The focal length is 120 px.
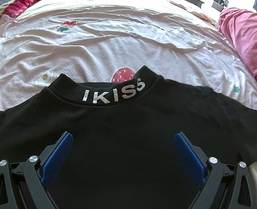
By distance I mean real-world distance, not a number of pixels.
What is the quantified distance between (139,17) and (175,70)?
0.25 metres

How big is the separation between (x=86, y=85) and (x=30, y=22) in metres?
0.42

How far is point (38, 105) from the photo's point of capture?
13.2cm

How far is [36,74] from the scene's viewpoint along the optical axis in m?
0.17

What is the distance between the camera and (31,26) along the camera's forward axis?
0.823ft

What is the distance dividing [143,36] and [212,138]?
260mm

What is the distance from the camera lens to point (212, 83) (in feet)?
0.75

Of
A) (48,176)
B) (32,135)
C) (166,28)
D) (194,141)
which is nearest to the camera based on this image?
(48,176)

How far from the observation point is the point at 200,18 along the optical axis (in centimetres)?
59.2

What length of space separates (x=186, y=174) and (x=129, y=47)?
24.7cm

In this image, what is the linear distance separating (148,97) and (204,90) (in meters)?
0.12

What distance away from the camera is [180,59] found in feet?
0.82

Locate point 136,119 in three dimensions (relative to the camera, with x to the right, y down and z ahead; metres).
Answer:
(0.010, 0.019, 0.156)

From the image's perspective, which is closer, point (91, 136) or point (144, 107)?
point (91, 136)

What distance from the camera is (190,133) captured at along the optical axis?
0.491ft

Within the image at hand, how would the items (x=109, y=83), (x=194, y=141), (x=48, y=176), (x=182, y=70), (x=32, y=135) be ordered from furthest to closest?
(x=182, y=70)
(x=109, y=83)
(x=194, y=141)
(x=32, y=135)
(x=48, y=176)

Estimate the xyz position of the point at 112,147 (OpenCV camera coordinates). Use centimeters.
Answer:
(-1.7, 4.8, 13.2)

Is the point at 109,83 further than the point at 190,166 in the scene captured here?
Yes

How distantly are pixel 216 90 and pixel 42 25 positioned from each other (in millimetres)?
508

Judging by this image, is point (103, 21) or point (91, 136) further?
point (103, 21)

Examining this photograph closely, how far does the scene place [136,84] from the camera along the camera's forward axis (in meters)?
0.17

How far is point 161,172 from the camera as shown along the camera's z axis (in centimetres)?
12.2

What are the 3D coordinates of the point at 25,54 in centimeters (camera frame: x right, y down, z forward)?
(-22.8, -10.8, 18.6)
